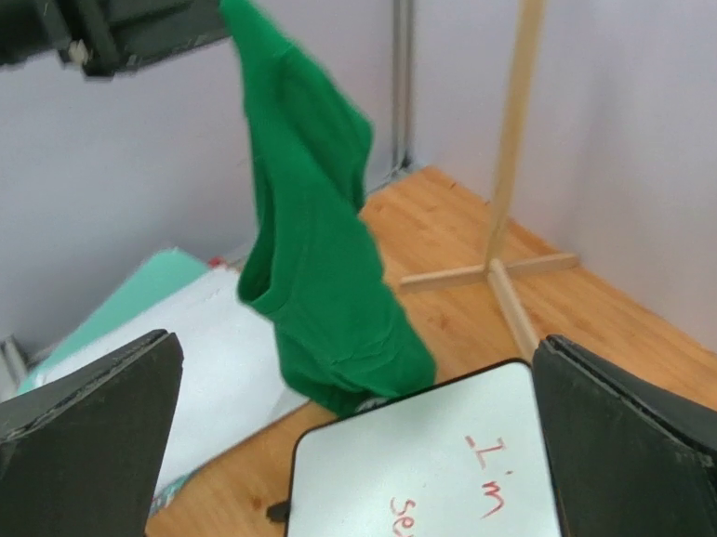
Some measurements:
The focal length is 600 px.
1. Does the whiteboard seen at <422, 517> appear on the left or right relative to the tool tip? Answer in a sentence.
For alignment with the whiteboard seen at <422, 517>, the direction of travel is right.
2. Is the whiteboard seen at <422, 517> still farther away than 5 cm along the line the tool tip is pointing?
Yep
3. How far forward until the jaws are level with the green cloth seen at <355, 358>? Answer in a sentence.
The gripper's remaining advance to be level with the green cloth seen at <355, 358> is 8.2 in.
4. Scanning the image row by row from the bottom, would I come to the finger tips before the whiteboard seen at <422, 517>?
Nope.
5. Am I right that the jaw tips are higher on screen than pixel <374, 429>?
Yep.
